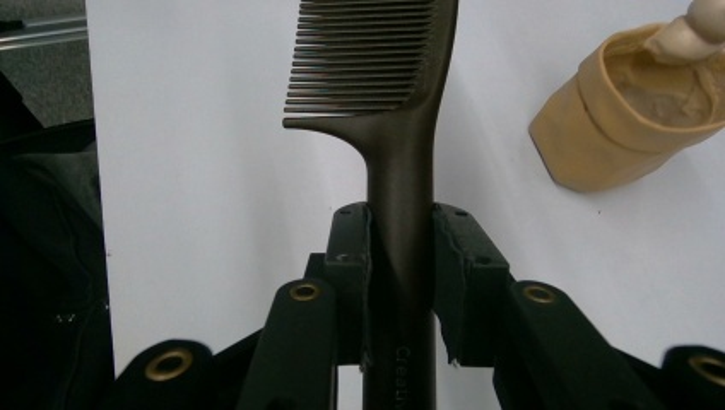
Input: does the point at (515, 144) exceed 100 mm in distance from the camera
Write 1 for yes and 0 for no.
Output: 1
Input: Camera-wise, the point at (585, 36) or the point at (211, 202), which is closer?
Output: the point at (211, 202)
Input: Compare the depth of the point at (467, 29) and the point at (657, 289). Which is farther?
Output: the point at (467, 29)
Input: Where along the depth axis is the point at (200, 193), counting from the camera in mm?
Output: about 226 mm
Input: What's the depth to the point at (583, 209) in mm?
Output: about 238 mm
